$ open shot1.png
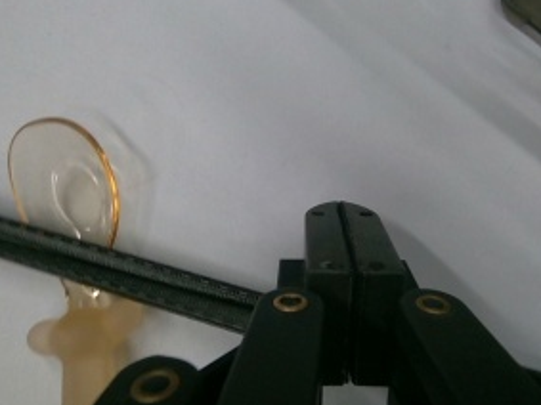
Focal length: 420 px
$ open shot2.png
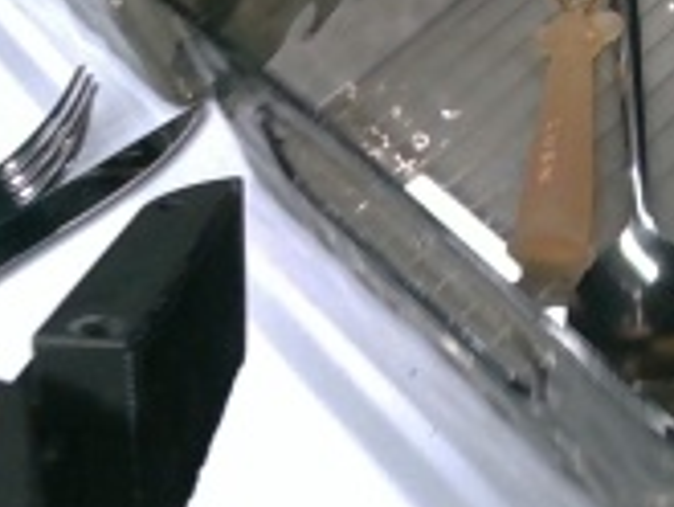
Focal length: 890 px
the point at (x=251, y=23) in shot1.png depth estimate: 13.2 centimeters
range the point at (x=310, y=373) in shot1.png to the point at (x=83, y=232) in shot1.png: 8.8 centimeters
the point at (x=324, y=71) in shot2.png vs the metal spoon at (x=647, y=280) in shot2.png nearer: the metal spoon at (x=647, y=280) in shot2.png
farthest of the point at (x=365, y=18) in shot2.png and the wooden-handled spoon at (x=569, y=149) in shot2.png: the point at (x=365, y=18) in shot2.png
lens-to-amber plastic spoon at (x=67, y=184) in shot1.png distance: 12.3 centimeters
